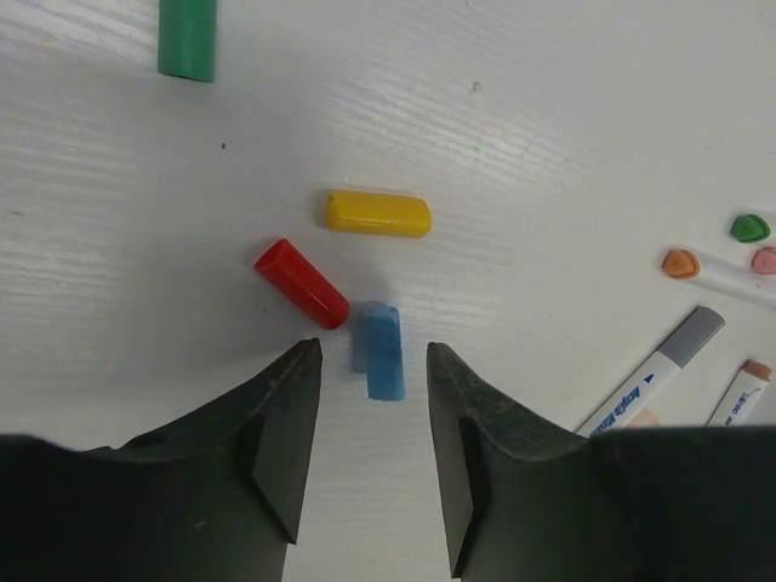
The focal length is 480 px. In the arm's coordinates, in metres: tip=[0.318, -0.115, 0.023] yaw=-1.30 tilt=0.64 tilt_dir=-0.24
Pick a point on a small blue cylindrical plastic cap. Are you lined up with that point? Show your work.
Small blue cylindrical plastic cap: at (382, 352)
Spot straight below the gripper: (363, 337)
Error right in the image ≈ 0.006 m
Error up in the image ≈ -0.006 m
Image right, in the arm's axes = (cos(yaw), sin(yaw)) = (cos(-1.30), sin(-1.30)) = (0.267, -0.964)
Image up, in the arm's axes = (-sin(yaw), cos(yaw)) = (0.964, 0.267)
Move = error right × image right + error up × image up = 0.006 × (0.267, -0.964) + (-0.006) × (0.964, 0.267) = (-0.004, -0.007) m
Target = tip + move = (0.318, -0.115) + (-0.004, -0.007) = (0.314, -0.122) m
Length of the move = √((-0.004)² + (-0.007)²) = 0.008 m
Lined up (within 0.02 m)? 0.008 < 0.02, so yes
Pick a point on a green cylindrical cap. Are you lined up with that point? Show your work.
Green cylindrical cap: at (188, 40)
Spot straight below the gripper: (363, 337)
Error right in the image ≈ -0.043 m
Error up in the image ≈ 0.086 m
Image right, in the arm's axes = (cos(yaw), sin(yaw)) = (cos(-1.30), sin(-1.30)) = (0.267, -0.964)
Image up, in the arm's axes = (-sin(yaw), cos(yaw)) = (0.964, 0.267)
Move = error right × image right + error up × image up = -0.043 × (0.267, -0.964) + 0.086 × (0.964, 0.267) = (0.071, 0.064) m
Target = tip + move = (0.318, -0.115) + (0.071, 0.064) = (0.389, -0.051) m
Length of the move = √(0.071² + 0.064²) = 0.096 m
Lined up (within 0.02 m)? 0.096 ≥ 0.02, so no
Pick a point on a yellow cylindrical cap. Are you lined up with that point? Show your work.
Yellow cylindrical cap: at (377, 214)
Spot straight below the gripper: (363, 337)
Error right in the image ≈ 0.003 m
Error up in the image ≈ 0.042 m
Image right, in the arm's axes = (cos(yaw), sin(yaw)) = (cos(-1.30), sin(-1.30)) = (0.267, -0.964)
Image up, in the arm's axes = (-sin(yaw), cos(yaw)) = (0.964, 0.267)
Move = error right × image right + error up × image up = 0.003 × (0.267, -0.964) + 0.042 × (0.964, 0.267) = (0.041, 0.008) m
Target = tip + move = (0.318, -0.115) + (0.041, 0.008) = (0.359, -0.107) m
Length of the move = √(0.041² + 0.008²) = 0.042 m
Lined up (within 0.02 m)? 0.042 ≥ 0.02, so no
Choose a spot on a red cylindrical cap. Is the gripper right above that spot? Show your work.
Red cylindrical cap: at (301, 283)
Spot straight below the gripper: (363, 337)
Error right in the image ≈ -0.020 m
Error up in the image ≈ 0.022 m
Image right, in the arm's axes = (cos(yaw), sin(yaw)) = (cos(-1.30), sin(-1.30)) = (0.267, -0.964)
Image up, in the arm's axes = (-sin(yaw), cos(yaw)) = (0.964, 0.267)
Move = error right × image right + error up × image up = -0.020 × (0.267, -0.964) + 0.022 × (0.964, 0.267) = (0.016, 0.025) m
Target = tip + move = (0.318, -0.115) + (0.016, 0.025) = (0.334, -0.090) m
Length of the move = √(0.016² + 0.025²) = 0.030 m
Lined up (within 0.02 m)? 0.030 ≥ 0.02, so no
